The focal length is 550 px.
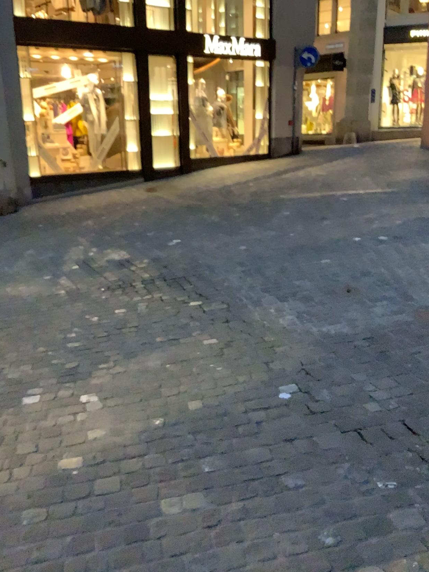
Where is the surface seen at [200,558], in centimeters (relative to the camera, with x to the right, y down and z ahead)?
(-5, 87, 181)

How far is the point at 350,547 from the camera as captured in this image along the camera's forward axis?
5.87 feet

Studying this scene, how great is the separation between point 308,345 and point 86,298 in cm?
223

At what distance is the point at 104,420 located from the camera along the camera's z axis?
107 inches

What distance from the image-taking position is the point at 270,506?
201cm

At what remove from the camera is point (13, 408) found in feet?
9.64

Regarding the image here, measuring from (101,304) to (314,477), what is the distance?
9.51 feet

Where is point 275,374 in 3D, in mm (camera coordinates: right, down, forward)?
(335, 485, 3069)

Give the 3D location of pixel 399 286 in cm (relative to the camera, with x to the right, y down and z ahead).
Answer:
(143, 0, 427)

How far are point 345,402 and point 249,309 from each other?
5.16 ft

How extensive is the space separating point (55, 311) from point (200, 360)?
1.76 metres

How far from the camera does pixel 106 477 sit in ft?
7.39

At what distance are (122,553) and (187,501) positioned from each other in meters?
0.31

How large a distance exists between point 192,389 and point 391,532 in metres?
1.36

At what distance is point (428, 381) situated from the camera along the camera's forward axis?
280 centimetres

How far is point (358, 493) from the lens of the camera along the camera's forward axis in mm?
2030

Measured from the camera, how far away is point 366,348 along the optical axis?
327cm

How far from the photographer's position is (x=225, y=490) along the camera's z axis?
83.2 inches
